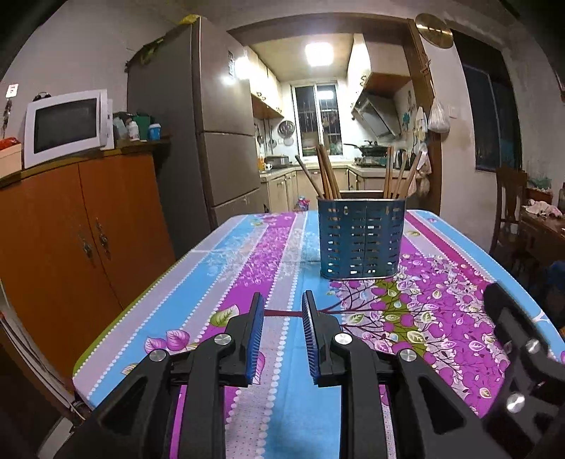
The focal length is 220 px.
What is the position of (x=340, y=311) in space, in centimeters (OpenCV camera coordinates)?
(8.6, 10.3, 29.7)

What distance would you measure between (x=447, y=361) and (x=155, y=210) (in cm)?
111.5

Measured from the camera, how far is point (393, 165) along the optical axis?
188.4 cm

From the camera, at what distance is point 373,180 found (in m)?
1.618

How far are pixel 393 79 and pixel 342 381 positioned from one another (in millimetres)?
2195

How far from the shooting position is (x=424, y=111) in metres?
1.163

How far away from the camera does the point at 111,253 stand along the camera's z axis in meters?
0.649

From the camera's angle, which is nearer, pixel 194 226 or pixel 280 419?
pixel 280 419

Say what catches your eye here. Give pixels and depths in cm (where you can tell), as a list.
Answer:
- orange cabinet (81, 226)
- blue perforated utensil holder (361, 240): 33.6 cm
- fridge (212, 116): 87.3 cm
- microwave (65, 125)
- table (226, 254): 52.5 cm

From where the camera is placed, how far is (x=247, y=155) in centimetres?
123.8

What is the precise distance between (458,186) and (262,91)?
228.4cm

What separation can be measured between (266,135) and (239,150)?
2559 millimetres

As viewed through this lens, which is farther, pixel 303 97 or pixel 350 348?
pixel 303 97

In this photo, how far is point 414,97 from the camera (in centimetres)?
131.1

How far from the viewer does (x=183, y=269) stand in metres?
0.466

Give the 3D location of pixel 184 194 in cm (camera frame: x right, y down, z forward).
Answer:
(-47.8, -22.5, 97.9)

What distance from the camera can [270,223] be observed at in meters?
0.718

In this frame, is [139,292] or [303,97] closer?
[139,292]
